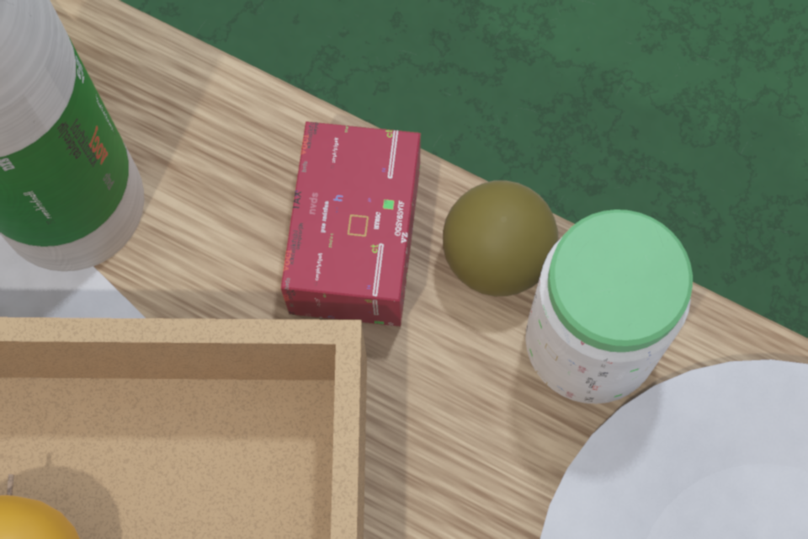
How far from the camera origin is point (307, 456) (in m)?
0.671

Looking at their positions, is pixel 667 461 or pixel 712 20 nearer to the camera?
pixel 667 461

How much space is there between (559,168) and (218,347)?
0.973 m

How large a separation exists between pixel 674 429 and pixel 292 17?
1047mm

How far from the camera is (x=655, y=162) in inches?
60.97

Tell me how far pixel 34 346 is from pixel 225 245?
0.122 m

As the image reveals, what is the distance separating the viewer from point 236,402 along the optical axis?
0.679 metres

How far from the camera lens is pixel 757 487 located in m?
0.663

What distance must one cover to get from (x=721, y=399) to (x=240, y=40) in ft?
3.434

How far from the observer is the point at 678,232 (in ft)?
4.999

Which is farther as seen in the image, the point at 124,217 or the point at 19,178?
the point at 124,217

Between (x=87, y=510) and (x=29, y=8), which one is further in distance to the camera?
(x=87, y=510)

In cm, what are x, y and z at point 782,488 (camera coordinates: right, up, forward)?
(18.1, -10.5, 66.3)

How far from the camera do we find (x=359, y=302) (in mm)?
659

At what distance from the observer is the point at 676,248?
1.929ft

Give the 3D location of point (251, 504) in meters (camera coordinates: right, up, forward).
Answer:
(-0.073, -0.113, 0.664)

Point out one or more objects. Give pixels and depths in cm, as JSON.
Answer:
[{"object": "jar", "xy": [608, 306], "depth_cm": 58.1}, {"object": "ball", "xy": [499, 237], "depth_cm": 64.8}]

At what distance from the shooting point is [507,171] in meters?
1.547
